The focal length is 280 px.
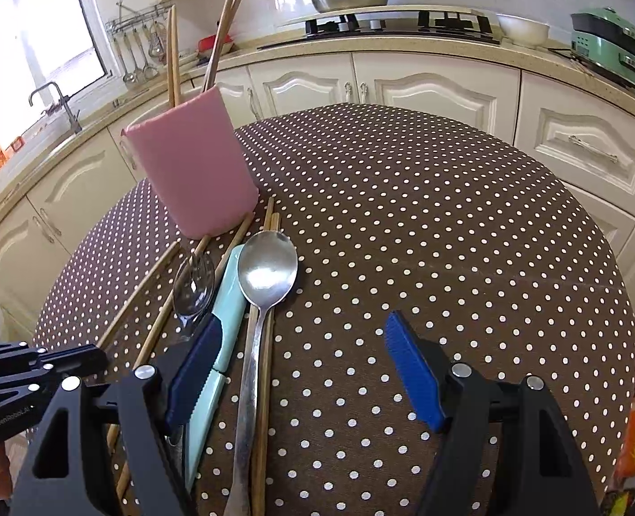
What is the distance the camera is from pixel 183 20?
1.125 meters

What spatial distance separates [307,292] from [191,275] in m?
0.078

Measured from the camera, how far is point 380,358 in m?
0.130

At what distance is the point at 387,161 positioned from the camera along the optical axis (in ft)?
0.798

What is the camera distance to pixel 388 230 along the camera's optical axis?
18.7 cm

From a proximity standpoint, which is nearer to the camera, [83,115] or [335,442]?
[335,442]

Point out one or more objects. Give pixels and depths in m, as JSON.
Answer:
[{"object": "large steel spoon", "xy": [268, 272], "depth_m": 0.162}, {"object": "small spoon", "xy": [193, 285], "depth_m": 0.164}]

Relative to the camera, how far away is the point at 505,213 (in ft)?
0.572

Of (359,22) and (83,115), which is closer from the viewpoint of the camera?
(359,22)

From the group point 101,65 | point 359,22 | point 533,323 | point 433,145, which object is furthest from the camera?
point 101,65

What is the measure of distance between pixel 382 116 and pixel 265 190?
19.8cm

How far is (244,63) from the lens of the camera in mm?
753

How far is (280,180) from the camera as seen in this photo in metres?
0.257

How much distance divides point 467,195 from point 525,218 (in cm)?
5.2

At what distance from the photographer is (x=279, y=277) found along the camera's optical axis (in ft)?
0.526

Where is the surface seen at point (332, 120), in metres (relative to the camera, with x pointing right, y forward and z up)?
(0.021, 0.340, 0.183)

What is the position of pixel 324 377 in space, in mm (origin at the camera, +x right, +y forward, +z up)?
(4, 129, -59)

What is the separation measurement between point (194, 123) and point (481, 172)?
23.6 cm
